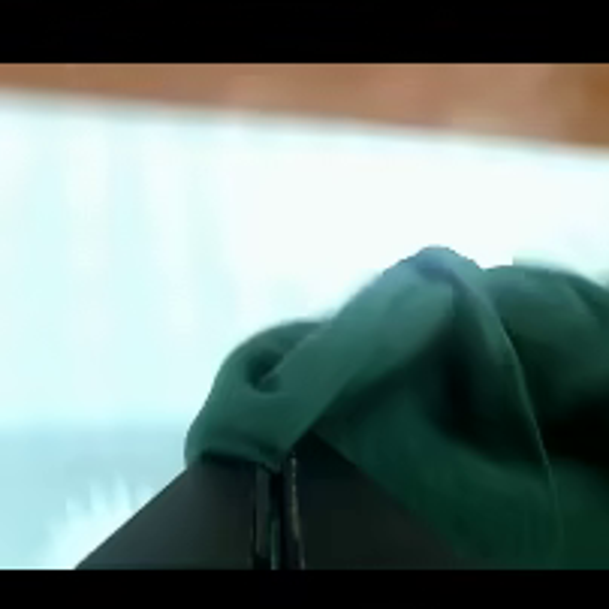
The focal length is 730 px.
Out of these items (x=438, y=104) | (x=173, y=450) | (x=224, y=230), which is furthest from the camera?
(x=438, y=104)

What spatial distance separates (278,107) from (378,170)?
13.3 cm

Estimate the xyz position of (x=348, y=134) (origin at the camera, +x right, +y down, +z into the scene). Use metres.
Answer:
(0.050, -0.197, 0.845)

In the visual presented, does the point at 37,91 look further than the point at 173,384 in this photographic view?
Yes

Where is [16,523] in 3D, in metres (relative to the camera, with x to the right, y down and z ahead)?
(-0.204, 0.155, 0.503)

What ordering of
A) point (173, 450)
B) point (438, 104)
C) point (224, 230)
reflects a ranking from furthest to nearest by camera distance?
point (438, 104) → point (224, 230) → point (173, 450)

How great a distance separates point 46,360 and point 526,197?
0.591 meters

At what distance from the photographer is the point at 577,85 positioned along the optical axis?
1.041 m

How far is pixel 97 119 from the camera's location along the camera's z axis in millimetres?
737

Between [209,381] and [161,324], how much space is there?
0.068 m

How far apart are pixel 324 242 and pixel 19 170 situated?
0.303 m

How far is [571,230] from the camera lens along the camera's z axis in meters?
0.880

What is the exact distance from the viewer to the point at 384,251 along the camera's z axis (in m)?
0.767

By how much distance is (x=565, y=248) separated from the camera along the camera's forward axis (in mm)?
861

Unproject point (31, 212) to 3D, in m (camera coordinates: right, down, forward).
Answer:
(-0.249, -0.084, 0.656)

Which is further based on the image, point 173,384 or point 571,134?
point 571,134

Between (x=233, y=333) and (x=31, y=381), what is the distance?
0.587 feet

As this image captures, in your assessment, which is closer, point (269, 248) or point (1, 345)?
point (1, 345)

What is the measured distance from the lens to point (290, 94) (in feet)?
2.759

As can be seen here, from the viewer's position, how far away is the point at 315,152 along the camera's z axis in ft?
2.669

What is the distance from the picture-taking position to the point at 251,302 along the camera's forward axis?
679 mm

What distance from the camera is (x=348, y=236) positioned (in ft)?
2.502

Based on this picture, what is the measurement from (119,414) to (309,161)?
1.212 ft
